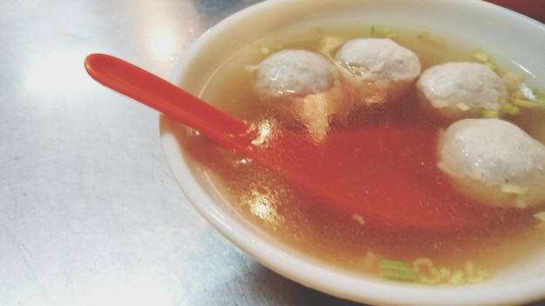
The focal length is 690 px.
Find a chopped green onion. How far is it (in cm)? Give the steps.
Position in the image: (397, 270)
Edge pixels: (380, 265), (417, 277)
Apparent size = √((417 − 380)² + (277 − 265)²) = 39 px
Actual size ≈ 1.3 cm
Distance = focal length × actual size ÷ apparent size = 690 × 1.3 ÷ 39 = 23.0 cm
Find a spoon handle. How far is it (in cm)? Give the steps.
Position in the image: (171, 101)
Edge pixels: (85, 59), (251, 143)
Apparent size = √((251 − 85)² + (143 − 59)²) = 186 px
Actual size ≈ 6.3 cm
Distance = focal length × actual size ÷ apparent size = 690 × 6.3 ÷ 186 = 23.4 cm
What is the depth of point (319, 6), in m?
0.311
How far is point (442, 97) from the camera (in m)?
0.275
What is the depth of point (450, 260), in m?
0.229
